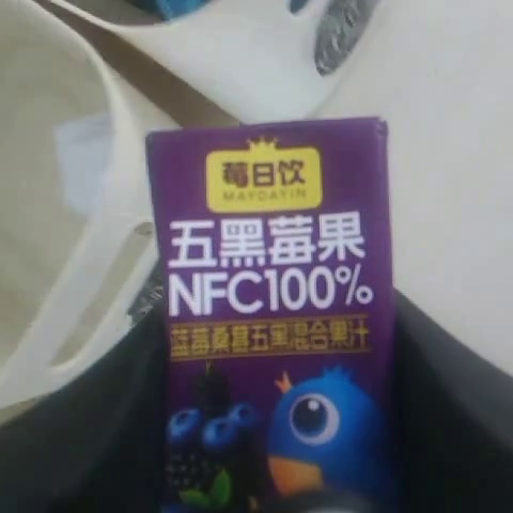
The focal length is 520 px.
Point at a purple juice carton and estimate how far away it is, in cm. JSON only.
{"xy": [271, 218], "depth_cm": 10.1}
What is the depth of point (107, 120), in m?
0.247
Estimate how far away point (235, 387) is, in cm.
9.9
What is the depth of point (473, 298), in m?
0.277
